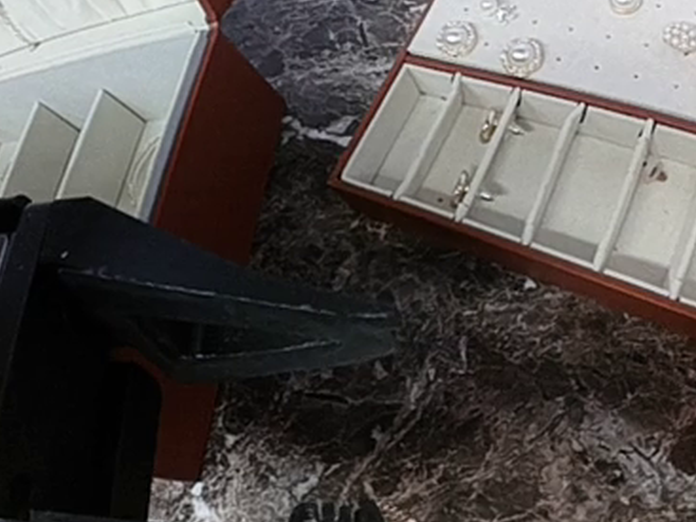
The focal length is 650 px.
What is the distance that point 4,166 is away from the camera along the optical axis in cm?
37.4

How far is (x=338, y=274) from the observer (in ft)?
0.816

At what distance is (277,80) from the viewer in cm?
30.1

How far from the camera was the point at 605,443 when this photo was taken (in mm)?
187

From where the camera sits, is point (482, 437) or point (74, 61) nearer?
point (482, 437)

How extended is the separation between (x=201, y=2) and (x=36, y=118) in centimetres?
14.3

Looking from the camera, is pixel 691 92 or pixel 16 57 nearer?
pixel 691 92

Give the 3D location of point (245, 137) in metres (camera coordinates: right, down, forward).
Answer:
(-0.043, -0.051, 0.264)

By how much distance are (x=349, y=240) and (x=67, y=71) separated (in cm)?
16.7

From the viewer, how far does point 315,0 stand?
0.310m

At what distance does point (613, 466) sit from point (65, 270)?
0.163 meters

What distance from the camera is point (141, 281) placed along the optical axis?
0.130 metres

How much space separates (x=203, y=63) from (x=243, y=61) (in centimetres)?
2.4

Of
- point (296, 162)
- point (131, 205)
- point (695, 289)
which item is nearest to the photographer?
point (695, 289)

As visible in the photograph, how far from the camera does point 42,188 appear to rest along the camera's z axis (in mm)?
330

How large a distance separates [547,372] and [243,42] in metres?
0.225

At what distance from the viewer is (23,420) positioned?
4.70 inches

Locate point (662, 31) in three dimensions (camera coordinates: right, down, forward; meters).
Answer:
(0.111, -0.078, 0.199)

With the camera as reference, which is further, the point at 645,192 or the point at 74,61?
the point at 74,61

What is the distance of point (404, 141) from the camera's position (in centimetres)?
24.6

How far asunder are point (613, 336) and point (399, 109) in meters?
0.116

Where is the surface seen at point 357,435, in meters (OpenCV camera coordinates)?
(0.003, 0.061, 0.222)

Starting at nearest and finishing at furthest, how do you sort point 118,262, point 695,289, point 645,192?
1. point 118,262
2. point 695,289
3. point 645,192
